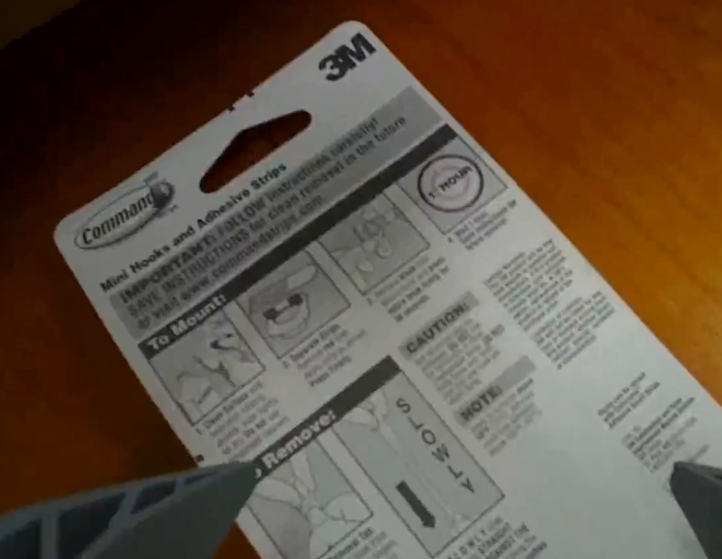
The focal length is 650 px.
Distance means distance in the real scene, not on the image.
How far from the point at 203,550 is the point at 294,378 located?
0.052 m

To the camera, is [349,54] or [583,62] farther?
[583,62]

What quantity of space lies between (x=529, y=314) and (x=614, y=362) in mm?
21

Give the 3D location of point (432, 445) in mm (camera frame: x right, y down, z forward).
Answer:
(15, 35, 136)

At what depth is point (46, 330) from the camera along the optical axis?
172 millimetres

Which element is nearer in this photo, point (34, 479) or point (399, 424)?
point (399, 424)

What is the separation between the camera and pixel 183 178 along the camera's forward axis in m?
0.168

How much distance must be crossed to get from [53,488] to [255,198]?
0.086 metres

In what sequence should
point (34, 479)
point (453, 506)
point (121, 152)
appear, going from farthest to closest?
point (121, 152), point (34, 479), point (453, 506)

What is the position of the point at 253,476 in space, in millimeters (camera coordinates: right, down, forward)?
(-19, 33, 111)

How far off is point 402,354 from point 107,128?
0.373 ft

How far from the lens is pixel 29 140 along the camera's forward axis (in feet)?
0.627

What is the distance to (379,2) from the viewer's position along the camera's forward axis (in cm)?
20.8

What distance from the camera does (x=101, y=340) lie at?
17.1 cm

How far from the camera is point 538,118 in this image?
193 mm

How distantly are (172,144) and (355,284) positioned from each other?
0.255ft

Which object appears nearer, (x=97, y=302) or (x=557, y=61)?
(x=97, y=302)

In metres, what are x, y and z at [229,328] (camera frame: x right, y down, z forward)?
(-0.030, 0.011, 0.151)

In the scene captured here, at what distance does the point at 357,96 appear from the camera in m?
0.168

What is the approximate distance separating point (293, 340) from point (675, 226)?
0.382ft

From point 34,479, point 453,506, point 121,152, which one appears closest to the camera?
point 453,506

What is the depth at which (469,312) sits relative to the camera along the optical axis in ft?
0.457

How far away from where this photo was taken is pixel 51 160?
0.188m
